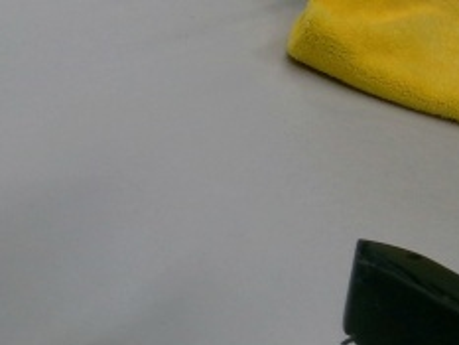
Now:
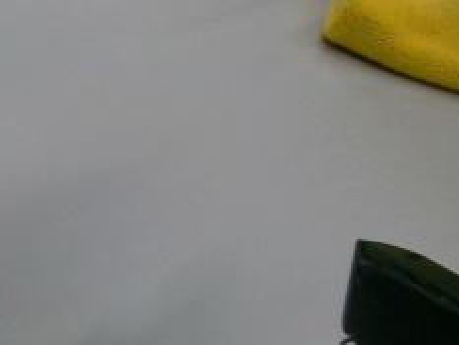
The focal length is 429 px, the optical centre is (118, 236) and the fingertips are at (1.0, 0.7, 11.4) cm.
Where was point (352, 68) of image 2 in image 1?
[316, 85]
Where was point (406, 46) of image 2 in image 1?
[364, 64]
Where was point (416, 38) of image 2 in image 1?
[373, 57]
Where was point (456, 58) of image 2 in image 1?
[409, 76]
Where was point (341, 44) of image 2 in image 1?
[304, 61]
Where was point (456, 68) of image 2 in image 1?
[409, 86]
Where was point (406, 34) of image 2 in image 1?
[364, 53]
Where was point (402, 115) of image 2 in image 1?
[362, 130]
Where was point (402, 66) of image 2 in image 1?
[361, 83]
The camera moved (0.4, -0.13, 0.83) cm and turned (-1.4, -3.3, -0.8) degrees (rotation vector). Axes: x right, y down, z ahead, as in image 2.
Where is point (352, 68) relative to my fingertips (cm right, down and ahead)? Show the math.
Same point in image 1: (316, 85)
Lens distortion: small
Corrected for the turn = (316, 85) rotated by (1.4, 3.3, 0.8) degrees = (351, 72)
Parallax in y = 72 - 68 = 4 px, too small to triangulate
Estimated depth ≈ 26.8 cm
Right of the camera ≈ 14.8 cm
Down from the camera ≈ -10.6 cm
From the fingertips = (right, down, depth) - fingertips = (14.8, -10.6, 26.8) - (1.0, 0.7, 11.4) = (13.8, -11.3, 15.4) cm
Between the fingers? no
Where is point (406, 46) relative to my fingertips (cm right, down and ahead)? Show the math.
Same point in image 1: (364, 64)
Lens distortion: small
Corrected for the turn = (364, 64) rotated by (1.4, 3.3, 0.8) degrees = (403, 49)
Parallax in x = 403 - 406 = -3 px, too small to triangulate
Estimated depth ≈ 25.3 cm
Right of the camera ≈ 17.2 cm
Down from the camera ≈ -11.4 cm
From the fingertips = (right, down, depth) - fingertips = (17.2, -11.4, 25.3) - (1.0, 0.7, 11.4) = (16.2, -12.1, 13.9) cm
Between the fingers? no
